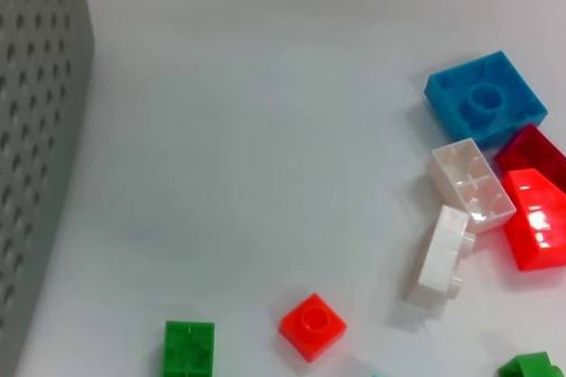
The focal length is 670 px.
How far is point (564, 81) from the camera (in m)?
0.260
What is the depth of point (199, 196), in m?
0.243
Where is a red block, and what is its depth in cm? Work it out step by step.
Pixel: (312, 325)
Edge pixels: (292, 345), (330, 309)
Apparent span = √((330 - 292)² + (345 - 309)²) = 52 px
True span ≈ 1.7 cm
Depth = focal length × true span / apparent span = 670 × 1.7 / 52 = 21.9 cm
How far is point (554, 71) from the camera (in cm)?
26.2
